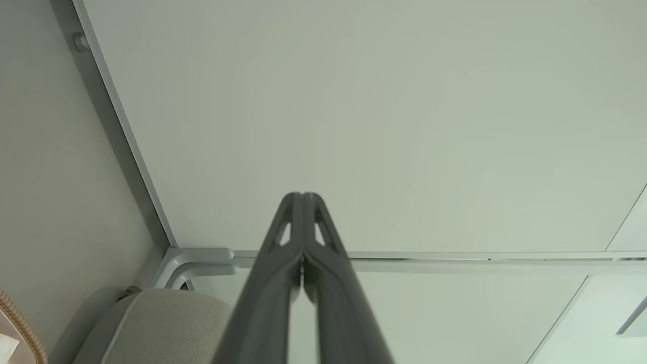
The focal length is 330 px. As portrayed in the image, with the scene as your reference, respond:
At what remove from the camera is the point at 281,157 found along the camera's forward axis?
77.9 centimetres

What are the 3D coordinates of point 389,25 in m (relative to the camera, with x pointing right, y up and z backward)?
(0.119, 0.283, -0.627)

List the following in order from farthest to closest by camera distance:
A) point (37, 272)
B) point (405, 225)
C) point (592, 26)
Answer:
point (405, 225), point (592, 26), point (37, 272)

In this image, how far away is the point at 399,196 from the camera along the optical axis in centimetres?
83.9

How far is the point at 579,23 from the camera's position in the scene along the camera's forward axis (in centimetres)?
61.2

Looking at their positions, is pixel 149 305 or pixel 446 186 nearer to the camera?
pixel 149 305

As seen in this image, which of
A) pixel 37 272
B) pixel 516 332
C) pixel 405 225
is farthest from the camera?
pixel 516 332

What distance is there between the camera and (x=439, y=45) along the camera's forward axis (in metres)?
0.643

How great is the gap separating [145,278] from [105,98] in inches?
19.75

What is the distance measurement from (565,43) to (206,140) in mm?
730

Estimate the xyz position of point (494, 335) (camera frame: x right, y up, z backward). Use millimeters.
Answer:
(586, -521, -1120)

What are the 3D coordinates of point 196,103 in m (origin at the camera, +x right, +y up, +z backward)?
(-0.272, 0.171, -0.703)

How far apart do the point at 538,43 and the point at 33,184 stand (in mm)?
957

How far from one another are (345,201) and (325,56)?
35.0 centimetres

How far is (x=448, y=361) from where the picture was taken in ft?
3.983

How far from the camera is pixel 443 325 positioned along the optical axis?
1.096 metres

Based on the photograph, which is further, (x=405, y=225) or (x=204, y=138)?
(x=405, y=225)

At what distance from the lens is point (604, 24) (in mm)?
612

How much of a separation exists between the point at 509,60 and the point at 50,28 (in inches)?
35.23

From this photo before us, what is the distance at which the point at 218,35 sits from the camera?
633mm

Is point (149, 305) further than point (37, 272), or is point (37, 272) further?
point (149, 305)

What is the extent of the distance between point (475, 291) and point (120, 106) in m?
1.078

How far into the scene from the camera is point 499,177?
2.612 ft
